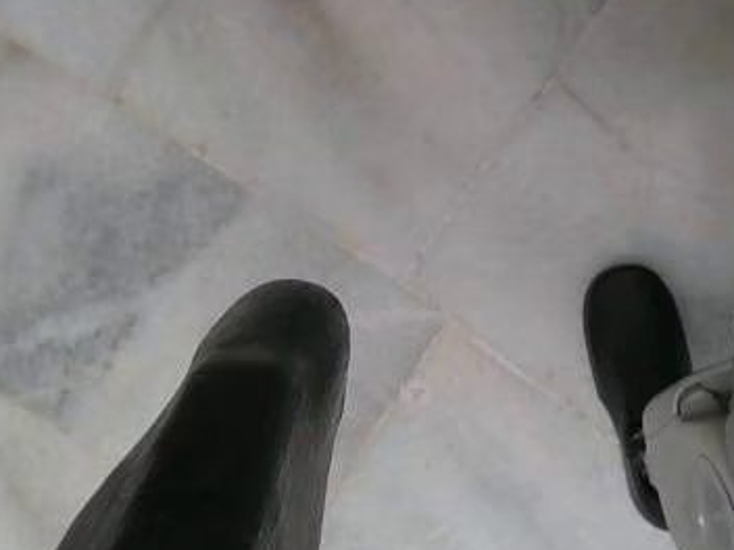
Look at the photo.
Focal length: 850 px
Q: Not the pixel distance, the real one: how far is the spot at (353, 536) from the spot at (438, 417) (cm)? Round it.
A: 12 centimetres
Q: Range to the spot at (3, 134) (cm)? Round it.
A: 71 centimetres
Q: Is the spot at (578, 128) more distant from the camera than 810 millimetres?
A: no
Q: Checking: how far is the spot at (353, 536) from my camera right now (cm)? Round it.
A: 68 centimetres
